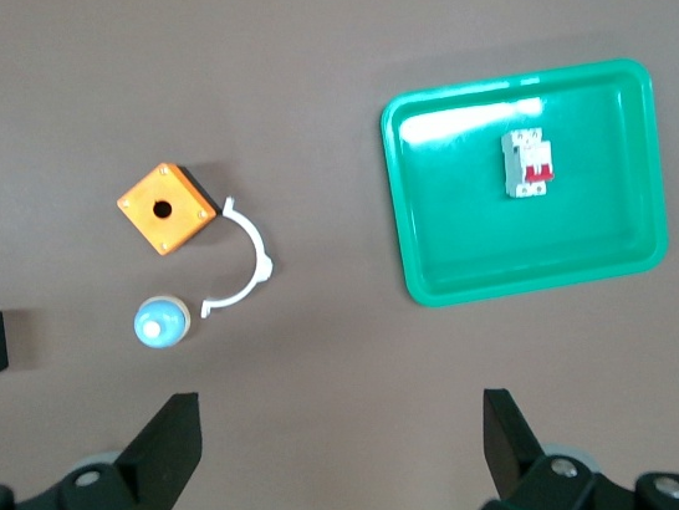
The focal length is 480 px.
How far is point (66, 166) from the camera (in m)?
0.59
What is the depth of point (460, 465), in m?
0.65
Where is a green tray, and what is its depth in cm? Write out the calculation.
Position in the image: (474, 241)
Edge pixels: (393, 204), (658, 162)
Span in pixels = √((658 − 393)² + (204 − 162)²) = 268 px
Real span ≈ 33.1 cm
Depth = focal length × real span / span in pixels = 480 × 33.1 / 268 = 59.3 cm
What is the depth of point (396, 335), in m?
0.62
